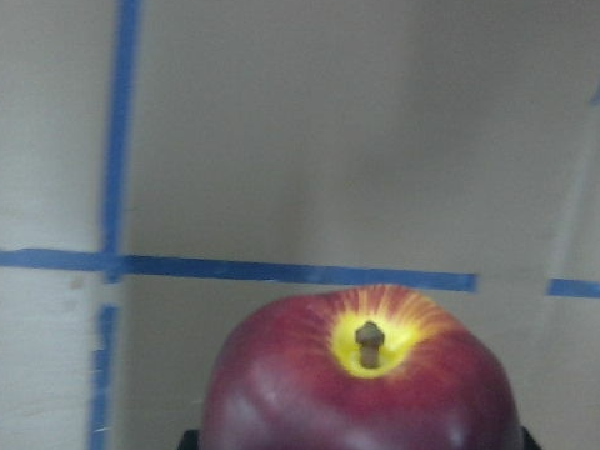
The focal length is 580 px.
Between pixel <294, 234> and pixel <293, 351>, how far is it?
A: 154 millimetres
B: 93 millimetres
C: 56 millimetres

A

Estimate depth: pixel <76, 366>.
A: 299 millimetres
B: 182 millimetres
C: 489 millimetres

A

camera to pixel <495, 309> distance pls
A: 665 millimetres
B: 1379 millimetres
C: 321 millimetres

C

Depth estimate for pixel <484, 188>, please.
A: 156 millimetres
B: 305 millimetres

B

